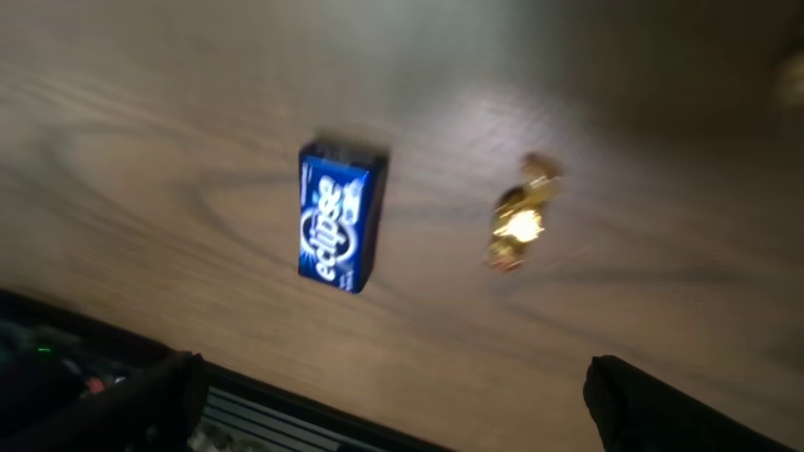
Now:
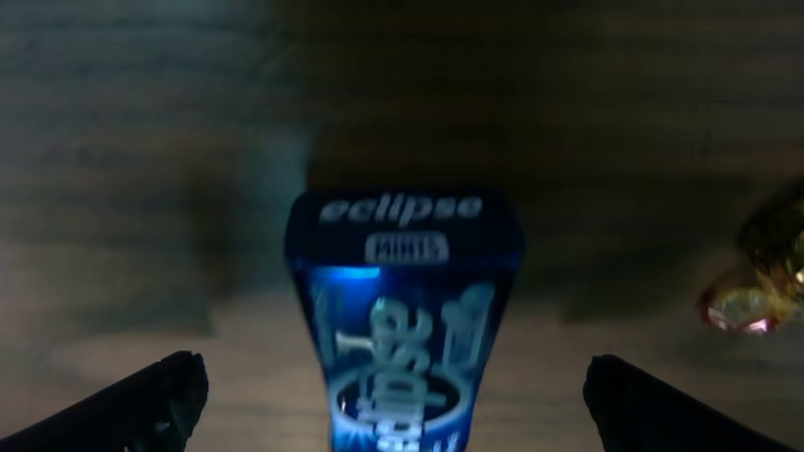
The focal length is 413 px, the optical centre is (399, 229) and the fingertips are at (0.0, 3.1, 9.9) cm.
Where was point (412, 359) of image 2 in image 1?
[332, 211]
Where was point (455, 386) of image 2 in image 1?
[348, 232]
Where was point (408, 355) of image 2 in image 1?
[330, 209]
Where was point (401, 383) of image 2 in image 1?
[327, 223]
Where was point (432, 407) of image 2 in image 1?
[339, 244]
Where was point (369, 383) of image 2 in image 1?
[315, 219]
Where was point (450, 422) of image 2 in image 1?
[346, 259]
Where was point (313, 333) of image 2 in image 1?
[300, 187]
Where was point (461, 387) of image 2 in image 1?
[351, 234]
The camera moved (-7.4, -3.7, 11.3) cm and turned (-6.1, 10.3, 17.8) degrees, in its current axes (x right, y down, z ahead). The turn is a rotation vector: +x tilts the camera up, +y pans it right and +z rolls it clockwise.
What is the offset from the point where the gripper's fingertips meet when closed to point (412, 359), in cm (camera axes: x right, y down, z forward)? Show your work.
Match in image 1: (332, 211)
Lens distortion: small
Without the rotation = (332, 211) rotated by (6.1, -10.3, -17.8) degrees = (243, 200)
Disparity in x = 243 − 412 = -169 px
Pixels from centre = 243 − 399 = -156 px
Depth = (focal length × move right − pixels from centre × move ahead) / disparity = (413 × (-7.4) − (-156) × 11.3) / (-169) = (-3056.2 − (-1762.8)) / (-169) = -1293.4 / (-169) = 7.7 cm
Right of the camera = (x − centre x) × depth / focal length = (412 − 399) × 7.7 / 413 = 0.2 cm
Down from the camera = (y − centre y) × depth / focal length = (359 − 229) × 7.7 / 413 = 2.4 cm
From the fingertips = (right, down, depth) − fingertips = (0.2, 2.4, 7.7) − (0.0, 3.1, 9.9) = (0.2, -0.7, -2.2) cm
Is that point where the fingertips would close? maybe
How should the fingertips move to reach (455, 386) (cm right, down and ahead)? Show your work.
Match in image 1: (348, 232)
Lens distortion: small
Without the rotation = (348, 232) rotated by (6.1, -10.3, -17.8) degrees = (268, 216)
Disparity in x = 268 − 455 = -187 px
Pixels from centre = 268 − 399 = -131 px
Depth = (focal length × move right − pixels from centre × move ahead) / disparity = (413 × (-7.4) − (-131) × 11.3) / (-187) = (-3056.2 − (-1480.3)) / (-187) = -1575.9 / (-187) = 8.4 cm
Right of the camera = (x − centre x) × depth / focal length = (455 − 399) × 8.4 / 413 = 1.1 cm
Down from the camera = (y − centre y) × depth / focal length = (386 − 229) × 8.4 / 413 = 3.2 cm
From the fingertips = (right, down, depth) − fingertips = (1.1, 3.2, 8.4) − (0.0, 3.1, 9.9) = (1.1, 0.1, -1.5) cm
Is that point where the fingertips would close? yes
